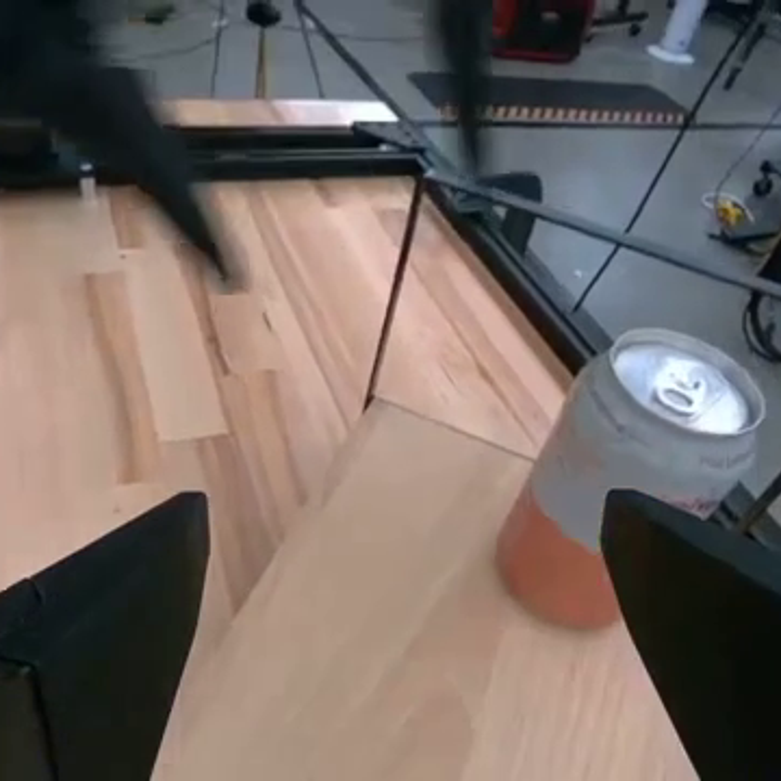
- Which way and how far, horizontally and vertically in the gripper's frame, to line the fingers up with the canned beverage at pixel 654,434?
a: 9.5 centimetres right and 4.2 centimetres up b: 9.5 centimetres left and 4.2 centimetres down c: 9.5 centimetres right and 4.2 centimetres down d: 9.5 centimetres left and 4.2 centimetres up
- c
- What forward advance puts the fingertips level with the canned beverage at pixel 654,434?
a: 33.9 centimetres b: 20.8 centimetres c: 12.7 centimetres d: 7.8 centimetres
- c
